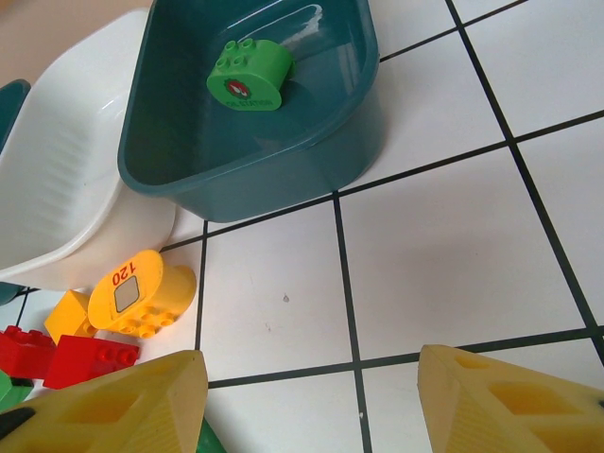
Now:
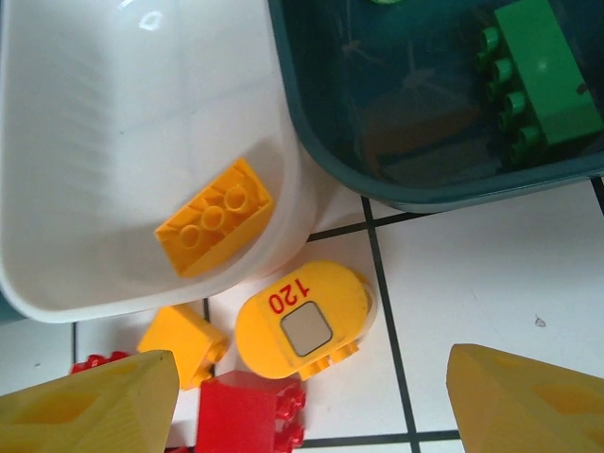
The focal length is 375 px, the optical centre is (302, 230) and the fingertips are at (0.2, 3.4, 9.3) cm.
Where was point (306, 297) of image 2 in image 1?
[132, 273]
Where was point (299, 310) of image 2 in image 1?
[126, 282]
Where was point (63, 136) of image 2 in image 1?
[40, 182]
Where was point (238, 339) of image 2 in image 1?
[90, 305]
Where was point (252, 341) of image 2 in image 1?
[96, 305]
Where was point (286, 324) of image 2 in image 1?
[117, 292]
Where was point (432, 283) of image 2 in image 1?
[230, 273]
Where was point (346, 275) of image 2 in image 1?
[155, 257]
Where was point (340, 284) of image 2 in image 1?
[151, 262]
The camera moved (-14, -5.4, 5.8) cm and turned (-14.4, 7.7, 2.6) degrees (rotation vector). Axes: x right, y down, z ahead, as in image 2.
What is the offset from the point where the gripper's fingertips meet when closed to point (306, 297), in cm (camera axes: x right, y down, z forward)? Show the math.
In image 1: (132, 273)
Lens distortion: small
Without the rotation = (132, 273) rotated by (14.4, -7.7, -2.6) degrees = (67, 187)
Disparity in x = 67 - 306 = -239 px
Pixels from centre = 67 - 302 = -235 px
Depth = (focal length · move right - pixels from centre · move ahead) / disparity = (375 · (-14) - (-235) · 5.8) / (-239) = (-5250 - (-1363)) / (-239) = -3887 / (-239) = 16.3 cm
Right of the camera = (x - centre x) · depth / focal length = (306 - 302) · 16.3 / 375 = 0.2 cm
Down from the camera = (y - centre y) · depth / focal length = (297 - 230) · 16.3 / 375 = 2.9 cm
From the fingertips = (right, down, depth) - fingertips = (0.2, 2.9, 16.3) - (0.2, 3.4, 9.3) = (0.0, -0.5, 7.0) cm
Would the fingertips close on that exact spot? no
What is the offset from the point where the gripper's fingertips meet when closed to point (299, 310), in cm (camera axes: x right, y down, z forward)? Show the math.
In image 1: (126, 282)
Lens distortion: small
Without the rotation = (126, 282) rotated by (14.4, -7.7, -2.6) degrees = (62, 197)
Disparity in x = 62 - 299 = -237 px
Pixels from centre = 62 - 302 = -240 px
Depth = (focal length · move right - pixels from centre · move ahead) / disparity = (375 · (-14) - (-240) · 5.8) / (-237) = (-5250 - (-1392)) / (-237) = -3858 / (-237) = 16.3 cm
Right of the camera = (x - centre x) · depth / focal length = (299 - 302) · 16.3 / 375 = -0.1 cm
Down from the camera = (y - centre y) · depth / focal length = (310 - 230) · 16.3 / 375 = 3.5 cm
From the fingertips = (right, down, depth) - fingertips = (-0.1, 3.5, 16.3) - (0.2, 3.4, 9.3) = (-0.3, 0.1, 7.0) cm
Would the fingertips close on that exact spot? no
